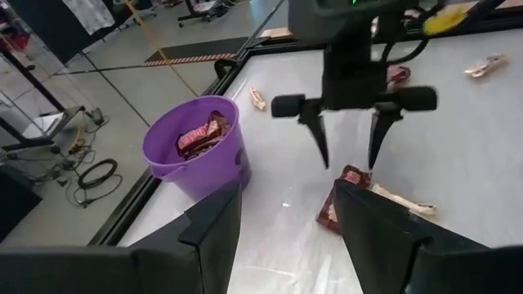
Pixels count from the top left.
Determine the axial distance between the fingertips and the purple bucket at pixel column 202, row 174.
Answer:
20.9 centimeters
Relative to my fingertips, how far to the side is the purple bucket at pixel column 202, row 174?
Answer:
left: 8.9 centimeters
